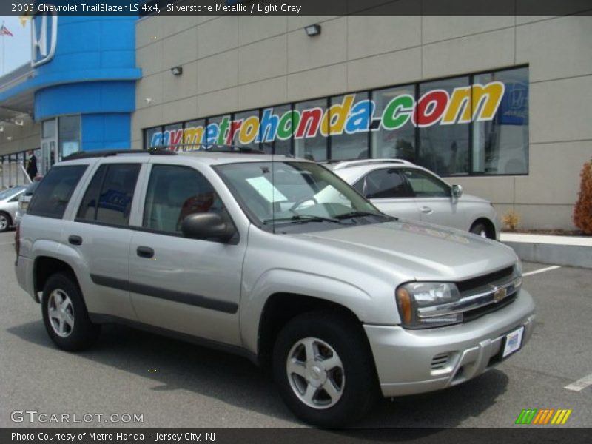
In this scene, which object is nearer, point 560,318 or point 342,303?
point 342,303

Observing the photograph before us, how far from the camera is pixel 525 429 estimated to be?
3.91 m

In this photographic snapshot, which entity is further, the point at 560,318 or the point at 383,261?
the point at 560,318

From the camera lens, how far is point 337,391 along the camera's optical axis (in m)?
3.87

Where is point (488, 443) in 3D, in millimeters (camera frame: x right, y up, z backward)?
(1138, -1314, -3709)

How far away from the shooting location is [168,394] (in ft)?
15.2

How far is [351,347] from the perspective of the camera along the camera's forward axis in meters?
3.73

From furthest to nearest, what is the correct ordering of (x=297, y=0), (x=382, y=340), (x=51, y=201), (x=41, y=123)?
(x=41, y=123) > (x=297, y=0) > (x=51, y=201) > (x=382, y=340)

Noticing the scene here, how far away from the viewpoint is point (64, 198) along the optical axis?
594cm

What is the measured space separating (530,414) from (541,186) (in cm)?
939

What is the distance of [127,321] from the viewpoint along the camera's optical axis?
5215 mm

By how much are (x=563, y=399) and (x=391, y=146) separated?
11745 millimetres

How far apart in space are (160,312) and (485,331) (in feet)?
7.92

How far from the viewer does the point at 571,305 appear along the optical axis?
23.9 ft

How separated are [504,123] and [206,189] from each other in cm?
1025

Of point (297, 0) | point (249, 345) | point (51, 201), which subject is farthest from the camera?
point (297, 0)

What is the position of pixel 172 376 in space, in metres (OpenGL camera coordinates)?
(-1.00, -1.25, -5.08)

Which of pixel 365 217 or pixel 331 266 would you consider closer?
pixel 331 266

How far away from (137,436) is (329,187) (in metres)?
2.47

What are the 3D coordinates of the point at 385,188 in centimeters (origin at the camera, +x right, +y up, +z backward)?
(119, 45, -834)

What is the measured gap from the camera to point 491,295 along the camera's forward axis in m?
4.01

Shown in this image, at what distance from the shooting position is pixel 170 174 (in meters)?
5.08

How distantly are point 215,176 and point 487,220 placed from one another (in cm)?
620
